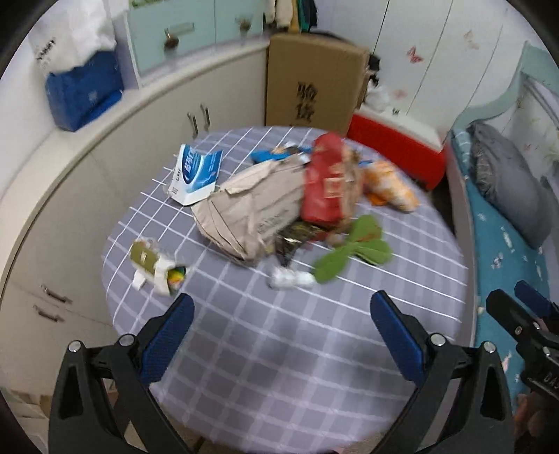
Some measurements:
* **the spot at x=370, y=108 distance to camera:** 1186 millimeters
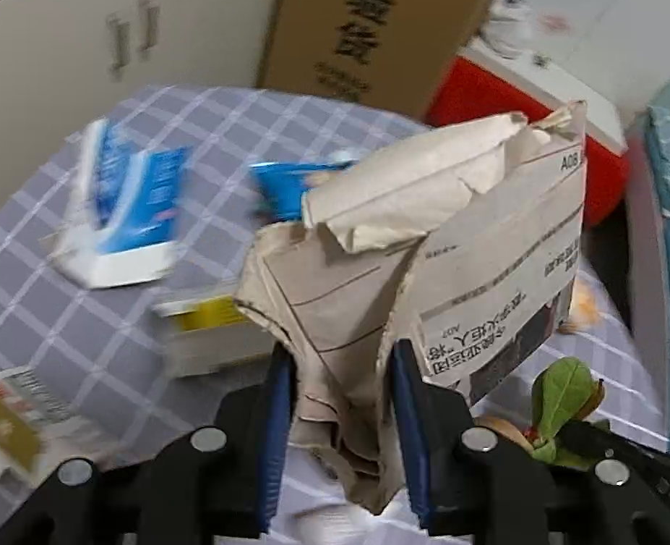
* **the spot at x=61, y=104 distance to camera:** 519 millimeters
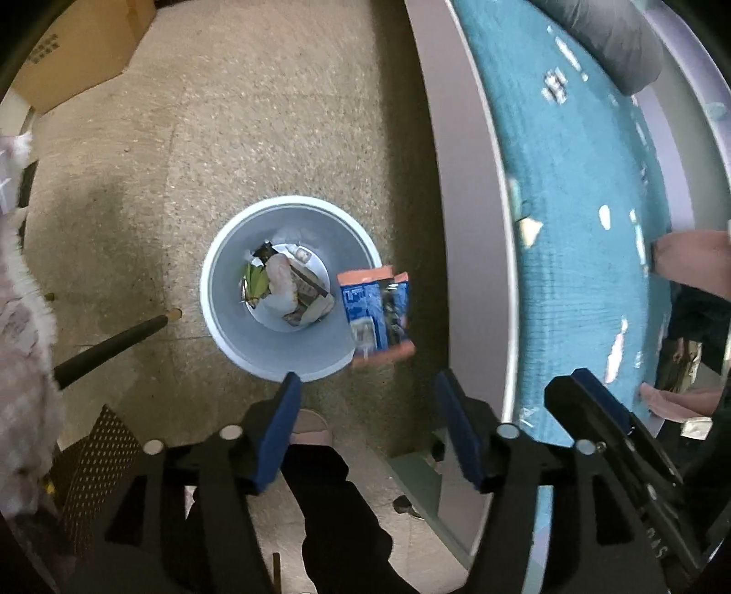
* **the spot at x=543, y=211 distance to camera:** 266 millimeters
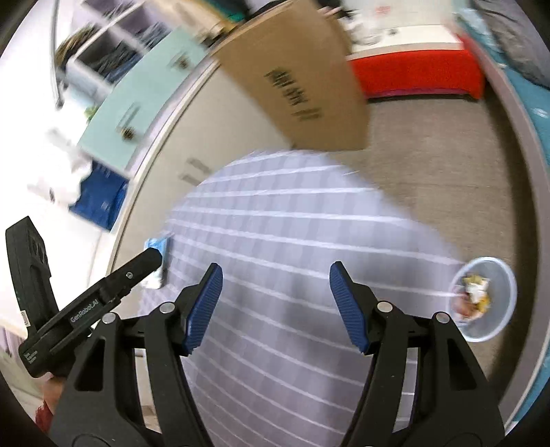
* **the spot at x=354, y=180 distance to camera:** 238 millimeters
